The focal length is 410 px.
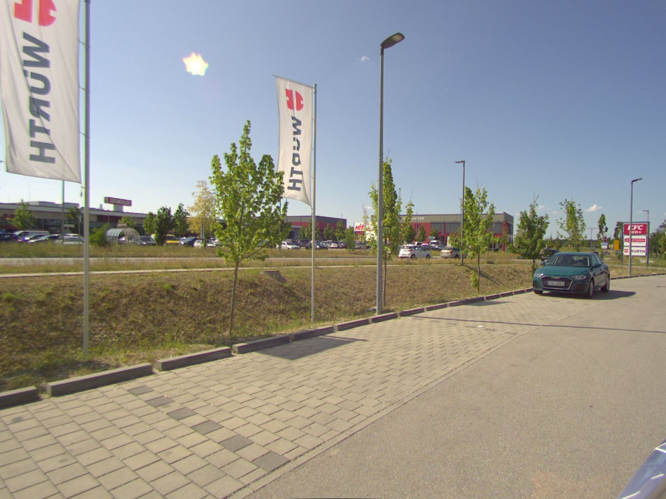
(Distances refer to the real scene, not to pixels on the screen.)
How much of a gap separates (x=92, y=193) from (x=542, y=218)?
80.0 ft

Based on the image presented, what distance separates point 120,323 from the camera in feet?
35.3

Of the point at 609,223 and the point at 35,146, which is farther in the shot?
the point at 609,223

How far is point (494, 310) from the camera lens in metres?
9.90

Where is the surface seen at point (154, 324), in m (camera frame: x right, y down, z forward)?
(-4.84, 1.94, 11.27)

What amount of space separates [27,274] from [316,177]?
29.2 feet

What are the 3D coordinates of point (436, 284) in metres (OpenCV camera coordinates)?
(5.78, 1.87, 23.04)

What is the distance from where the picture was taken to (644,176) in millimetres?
25802

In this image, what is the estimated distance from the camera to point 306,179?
549 inches

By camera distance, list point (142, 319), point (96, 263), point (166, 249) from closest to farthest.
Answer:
point (142, 319)
point (96, 263)
point (166, 249)

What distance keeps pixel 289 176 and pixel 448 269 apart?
50.9ft

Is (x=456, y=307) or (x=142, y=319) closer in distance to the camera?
(x=456, y=307)

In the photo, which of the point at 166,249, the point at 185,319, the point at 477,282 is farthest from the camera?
the point at 166,249

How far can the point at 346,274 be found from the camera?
767 inches

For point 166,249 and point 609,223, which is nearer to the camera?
point 166,249

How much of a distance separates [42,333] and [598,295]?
1572 cm

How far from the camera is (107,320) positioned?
10.7 m

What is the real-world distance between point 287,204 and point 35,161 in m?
5.75

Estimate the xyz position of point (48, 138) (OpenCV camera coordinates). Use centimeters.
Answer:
(-596, -224, 868)

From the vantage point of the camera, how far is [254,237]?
11.8m

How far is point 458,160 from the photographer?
1138 inches

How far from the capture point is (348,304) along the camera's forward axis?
16.6 m

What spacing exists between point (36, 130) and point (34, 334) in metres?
4.29
